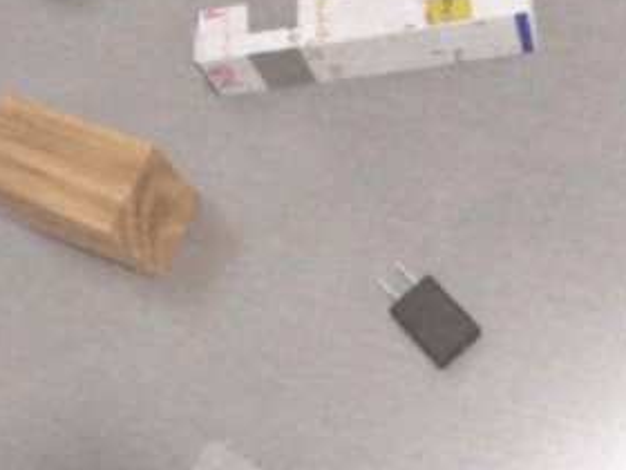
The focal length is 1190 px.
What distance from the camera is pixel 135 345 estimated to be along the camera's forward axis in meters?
0.67

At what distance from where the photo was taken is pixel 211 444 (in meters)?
0.59

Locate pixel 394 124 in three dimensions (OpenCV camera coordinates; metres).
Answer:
(0.047, -0.063, 0.675)

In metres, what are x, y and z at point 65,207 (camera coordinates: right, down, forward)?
(-0.130, -0.015, 0.627)

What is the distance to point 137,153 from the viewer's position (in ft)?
2.06

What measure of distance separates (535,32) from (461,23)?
5.0cm

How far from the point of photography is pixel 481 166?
2.137ft

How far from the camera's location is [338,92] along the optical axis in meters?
0.69

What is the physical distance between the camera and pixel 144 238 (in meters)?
0.65

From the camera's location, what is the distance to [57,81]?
751 mm

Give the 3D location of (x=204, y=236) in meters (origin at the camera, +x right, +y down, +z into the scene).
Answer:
(-0.062, 0.000, 0.682)

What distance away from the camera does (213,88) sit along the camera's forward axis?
703 mm

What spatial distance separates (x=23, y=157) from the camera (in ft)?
2.12
